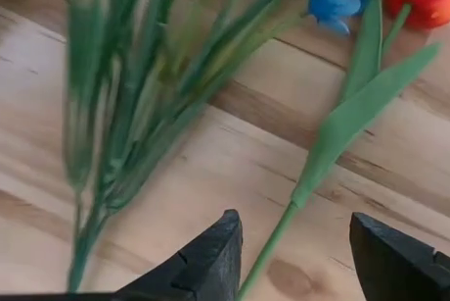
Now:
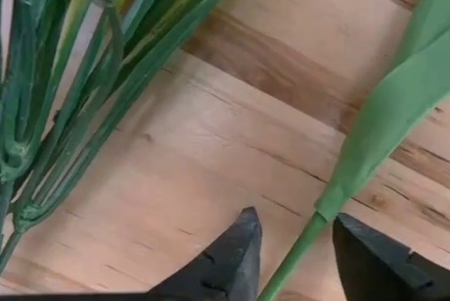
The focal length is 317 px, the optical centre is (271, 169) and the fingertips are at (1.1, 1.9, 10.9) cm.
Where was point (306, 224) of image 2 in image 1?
[285, 210]
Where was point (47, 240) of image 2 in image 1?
[118, 227]
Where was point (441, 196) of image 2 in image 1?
[379, 192]
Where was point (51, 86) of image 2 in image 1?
[132, 129]
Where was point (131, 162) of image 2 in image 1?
[173, 173]
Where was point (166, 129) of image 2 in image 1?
[195, 152]
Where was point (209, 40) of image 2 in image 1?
[223, 96]
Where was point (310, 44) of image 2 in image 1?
[285, 97]
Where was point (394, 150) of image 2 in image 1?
[340, 159]
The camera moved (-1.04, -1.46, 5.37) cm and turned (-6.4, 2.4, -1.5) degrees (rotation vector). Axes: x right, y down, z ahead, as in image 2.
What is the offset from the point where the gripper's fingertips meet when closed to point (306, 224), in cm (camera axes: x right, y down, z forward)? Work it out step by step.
Match in image 1: (285, 210)
Lens distortion: small
Without the rotation = (285, 210) rotated by (6.4, -2.4, 1.5) degrees = (271, 175)
Parallax in y = 175 - 224 = -49 px
Pixels from centre = 175 - 169 = 6 px
Depth = (focal length · move down - pixels from centre · move ahead) / parallax = (317 · (-1.46) - 6 · 5.37) / (-49) = (-462.82 - 32.22) / (-49) = -495.04 / (-49) = 10.1 cm
Right of the camera = (x - centre x) · depth / focal length = (306 - 271) · 10.1 / 317 = 1.1 cm
Down from the camera = (y - centre y) · depth / focal length = (224 - 169) · 10.1 / 317 = 1.8 cm
From the fingertips = (right, down, depth) - fingertips = (1.1, 1.8, 10.1) - (1.1, 1.9, 10.9) = (0.0, -0.1, -0.8) cm
Between the fingers? yes
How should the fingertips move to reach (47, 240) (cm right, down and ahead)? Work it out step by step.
Match in image 1: (118, 227)
Lens distortion: small
Without the rotation = (118, 227) rotated by (6.4, -2.4, 1.5) degrees = (102, 188)
Parallax in x = 102 - 47 = 55 px
Pixels from centre = 102 - 271 = -169 px
Depth = (focal length · move right - pixels from centre · move ahead) / parallax = (317 · (-1.04) - (-169) · 5.37) / 55 = (-329.68 - (-907.53)) / 55 = 577.85 / 55 = 10.5 cm
Right of the camera = (x - centre x) · depth / focal length = (47 - 271) · 10.5 / 317 = -7.4 cm
Down from the camera = (y - centre y) · depth / focal length = (240 - 169) · 10.5 / 317 = 2.4 cm
From the fingertips = (right, down, depth) - fingertips = (-7.4, 2.4, 10.5) - (1.1, 1.9, 10.9) = (-8.5, 0.5, -0.4) cm
Between the fingers? no
